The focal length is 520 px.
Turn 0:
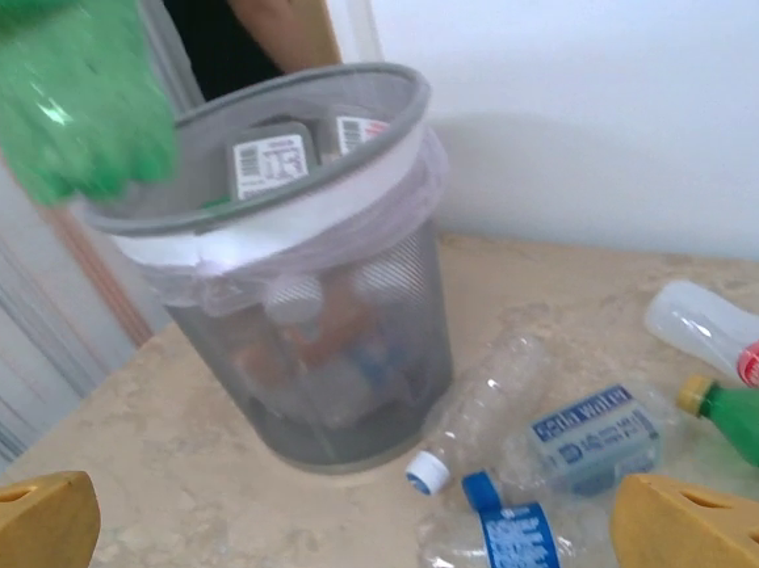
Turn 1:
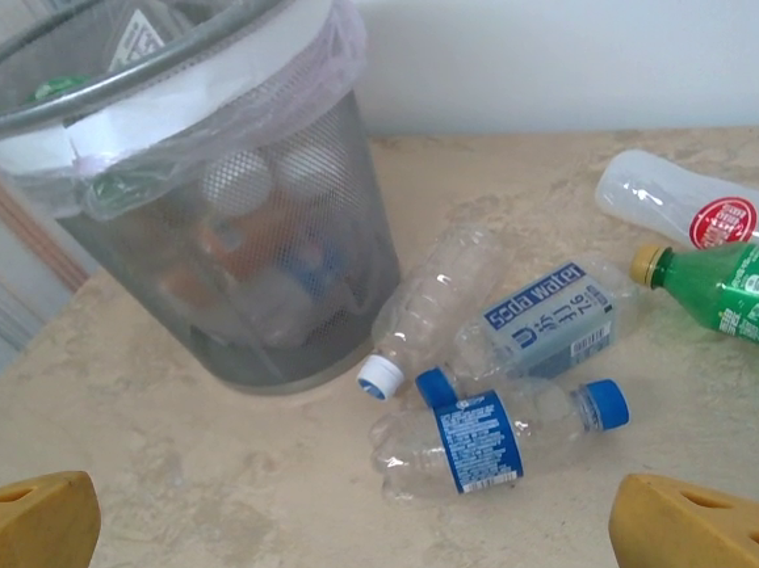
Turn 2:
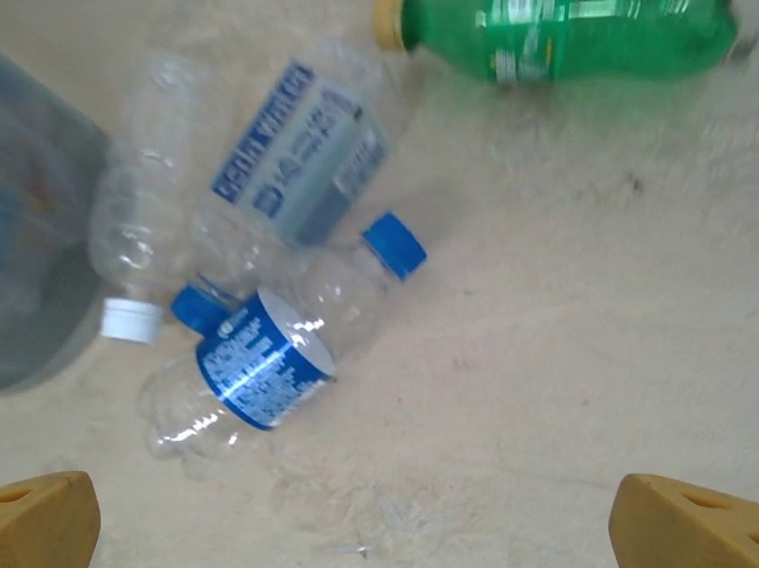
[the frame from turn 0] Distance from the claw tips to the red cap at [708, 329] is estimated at 0.441 meters.
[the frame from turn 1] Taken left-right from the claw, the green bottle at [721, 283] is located 0.233 meters to the right.
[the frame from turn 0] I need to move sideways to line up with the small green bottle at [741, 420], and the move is 0.270 meters to the right.
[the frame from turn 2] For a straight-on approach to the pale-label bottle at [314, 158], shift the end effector 0.020 meters to the left and 0.027 meters up.
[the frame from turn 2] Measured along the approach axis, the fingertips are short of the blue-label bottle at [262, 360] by 0.122 meters.
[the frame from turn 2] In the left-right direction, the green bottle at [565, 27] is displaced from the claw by 0.090 meters to the right.
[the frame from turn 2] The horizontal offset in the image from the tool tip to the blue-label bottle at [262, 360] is 0.040 meters to the left.
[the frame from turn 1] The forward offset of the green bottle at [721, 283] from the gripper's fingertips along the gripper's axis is 0.234 meters.
